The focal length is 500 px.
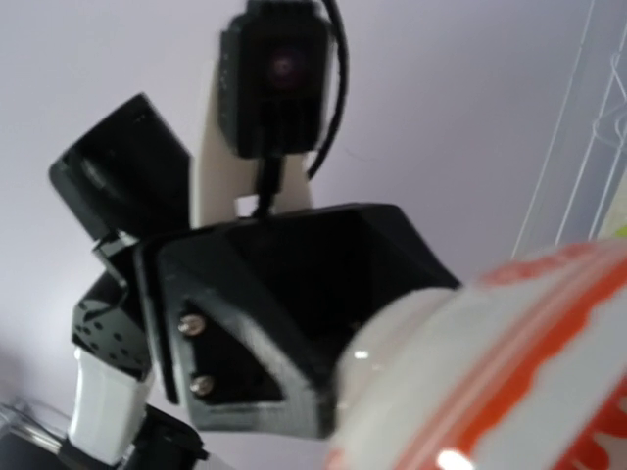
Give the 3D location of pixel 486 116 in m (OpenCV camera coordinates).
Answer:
(0.201, -0.135, 0.539)

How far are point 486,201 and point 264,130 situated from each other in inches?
18.01

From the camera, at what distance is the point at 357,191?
23.05 inches

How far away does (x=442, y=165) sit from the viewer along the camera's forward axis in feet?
1.844

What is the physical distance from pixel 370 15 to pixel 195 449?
1.634ft

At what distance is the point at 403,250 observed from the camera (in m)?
0.161

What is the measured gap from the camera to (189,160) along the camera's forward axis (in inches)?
9.78

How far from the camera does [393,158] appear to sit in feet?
1.864

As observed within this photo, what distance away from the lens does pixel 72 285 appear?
26.08 inches

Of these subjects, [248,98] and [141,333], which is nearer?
[248,98]

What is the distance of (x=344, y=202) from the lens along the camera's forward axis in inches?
23.26

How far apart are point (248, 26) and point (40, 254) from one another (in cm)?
63.1

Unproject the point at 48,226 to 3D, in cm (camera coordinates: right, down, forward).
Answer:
(-35.9, -1.2, 64.3)

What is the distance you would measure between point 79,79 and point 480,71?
0.485 metres

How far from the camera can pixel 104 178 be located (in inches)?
8.89

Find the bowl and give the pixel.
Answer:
(509, 372)

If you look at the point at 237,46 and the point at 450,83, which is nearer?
the point at 237,46
